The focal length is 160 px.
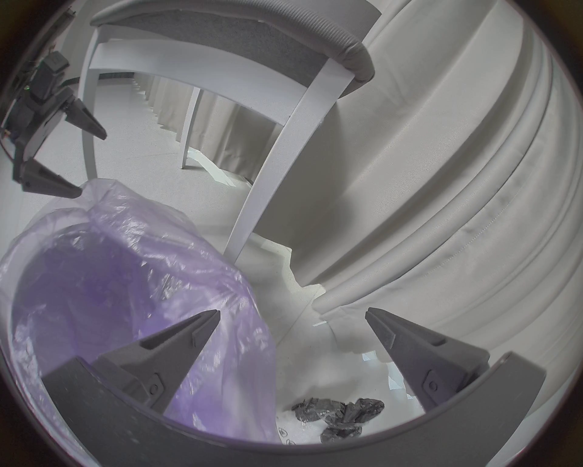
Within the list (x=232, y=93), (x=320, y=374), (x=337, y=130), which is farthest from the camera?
(x=320, y=374)

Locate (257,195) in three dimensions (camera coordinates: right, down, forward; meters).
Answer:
(-0.037, -0.042, 0.167)

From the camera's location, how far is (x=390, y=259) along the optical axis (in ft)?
0.88

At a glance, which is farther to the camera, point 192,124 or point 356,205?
point 192,124

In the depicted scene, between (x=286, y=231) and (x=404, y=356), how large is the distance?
1.392 feet

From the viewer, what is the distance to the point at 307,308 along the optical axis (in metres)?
0.43

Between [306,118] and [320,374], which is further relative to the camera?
[320,374]

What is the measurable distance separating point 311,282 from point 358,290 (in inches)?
5.27

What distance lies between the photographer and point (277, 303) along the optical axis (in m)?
0.40

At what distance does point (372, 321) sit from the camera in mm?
80

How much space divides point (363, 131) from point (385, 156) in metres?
0.07

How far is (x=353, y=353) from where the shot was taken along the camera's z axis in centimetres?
32.6

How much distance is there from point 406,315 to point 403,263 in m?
0.11

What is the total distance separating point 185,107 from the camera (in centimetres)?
55.3

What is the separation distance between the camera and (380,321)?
72mm

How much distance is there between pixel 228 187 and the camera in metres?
0.60

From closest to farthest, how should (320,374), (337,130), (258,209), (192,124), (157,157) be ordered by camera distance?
(258,209) → (337,130) → (320,374) → (192,124) → (157,157)

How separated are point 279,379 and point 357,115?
0.57 metres

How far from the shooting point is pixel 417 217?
24.2 cm

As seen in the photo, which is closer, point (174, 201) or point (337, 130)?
point (337, 130)

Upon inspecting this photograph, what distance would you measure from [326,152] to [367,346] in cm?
45.0

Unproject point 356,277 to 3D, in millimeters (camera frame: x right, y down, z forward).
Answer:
(141, 95, 324)

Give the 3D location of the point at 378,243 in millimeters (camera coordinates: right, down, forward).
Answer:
(179, 19, 300)
